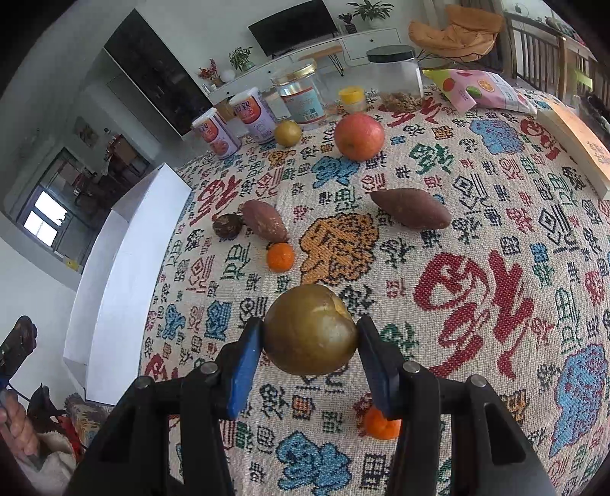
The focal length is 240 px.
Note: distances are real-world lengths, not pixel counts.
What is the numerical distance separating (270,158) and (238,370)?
416 millimetres

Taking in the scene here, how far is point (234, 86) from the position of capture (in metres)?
2.168

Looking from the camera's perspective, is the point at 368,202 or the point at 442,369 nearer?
the point at 442,369

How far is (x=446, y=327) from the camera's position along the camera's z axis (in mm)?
173

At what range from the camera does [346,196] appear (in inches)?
11.31

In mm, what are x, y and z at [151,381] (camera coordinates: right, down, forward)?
(-57, 43, 63)

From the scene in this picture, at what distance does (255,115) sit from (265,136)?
0.181ft

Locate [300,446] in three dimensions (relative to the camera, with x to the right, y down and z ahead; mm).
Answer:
(-8, 170, 169)

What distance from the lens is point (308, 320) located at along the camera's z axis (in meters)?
0.104

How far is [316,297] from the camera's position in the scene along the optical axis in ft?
0.368

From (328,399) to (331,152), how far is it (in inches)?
13.32

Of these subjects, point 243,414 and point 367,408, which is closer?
point 367,408

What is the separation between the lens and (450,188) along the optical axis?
22.9cm

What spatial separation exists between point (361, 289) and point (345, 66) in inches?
106.27

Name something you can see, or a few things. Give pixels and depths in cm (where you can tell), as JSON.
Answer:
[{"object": "small yellow cup", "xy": [352, 97], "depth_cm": 35.2}, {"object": "red apple", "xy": [359, 136], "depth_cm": 26.5}, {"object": "glass jar", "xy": [301, 97]}, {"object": "yellow-green fruit", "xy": [288, 132], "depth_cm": 37.3}, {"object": "patterned tablecloth", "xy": [477, 286], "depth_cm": 17.5}, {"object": "snack bag", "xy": [480, 92]}]

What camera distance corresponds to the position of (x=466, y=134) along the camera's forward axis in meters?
0.256

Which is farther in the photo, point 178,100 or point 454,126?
point 178,100

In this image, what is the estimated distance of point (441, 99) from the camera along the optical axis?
0.314 m
